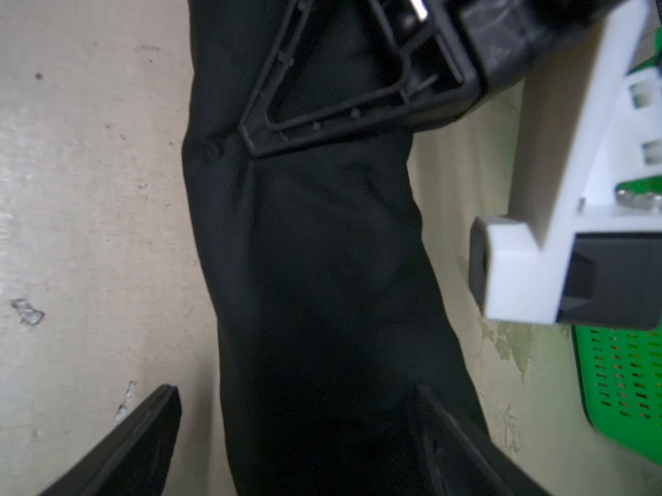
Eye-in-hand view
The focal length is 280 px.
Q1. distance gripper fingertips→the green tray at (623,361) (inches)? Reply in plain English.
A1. The gap is 12.5 in.

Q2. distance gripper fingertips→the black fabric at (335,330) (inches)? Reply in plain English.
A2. The gap is 1.1 in.

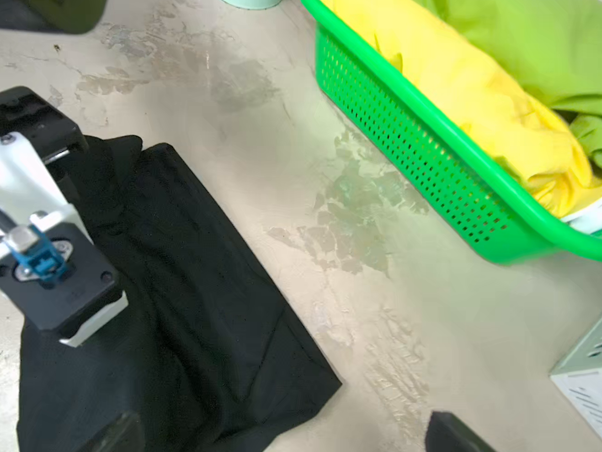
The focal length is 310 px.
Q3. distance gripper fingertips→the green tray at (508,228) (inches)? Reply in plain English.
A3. The gap is 10.0 in.

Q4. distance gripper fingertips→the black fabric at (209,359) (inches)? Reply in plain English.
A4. The gap is 6.0 in.

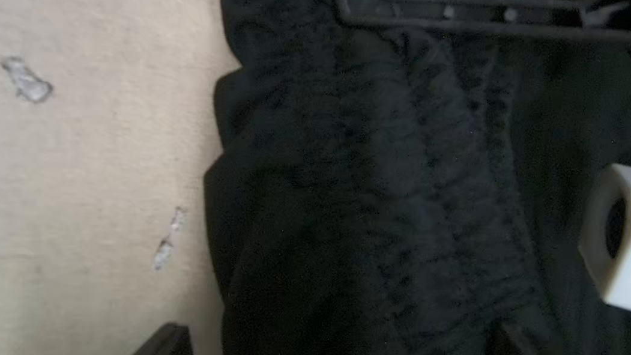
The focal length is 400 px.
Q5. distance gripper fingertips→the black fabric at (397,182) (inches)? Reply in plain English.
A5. The gap is 1.5 in.

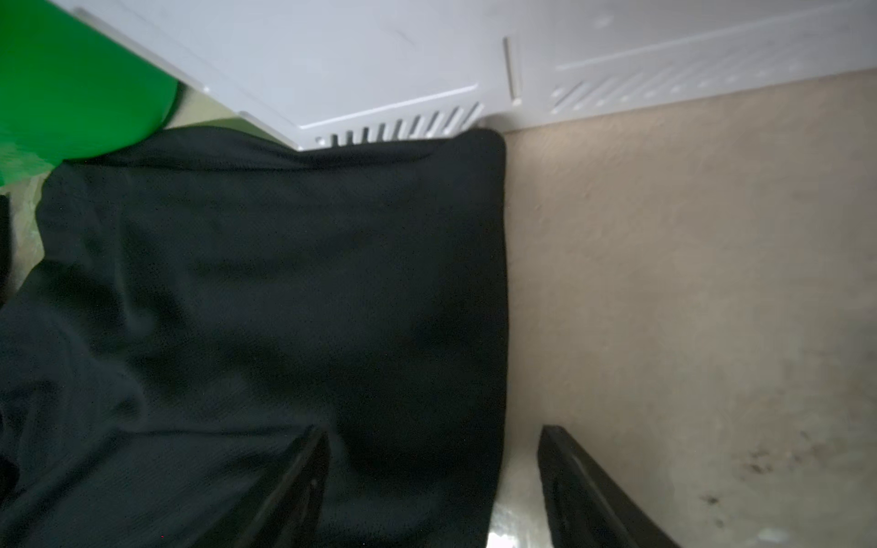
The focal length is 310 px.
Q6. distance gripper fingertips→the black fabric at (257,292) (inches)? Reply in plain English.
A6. The gap is 3.9 in.

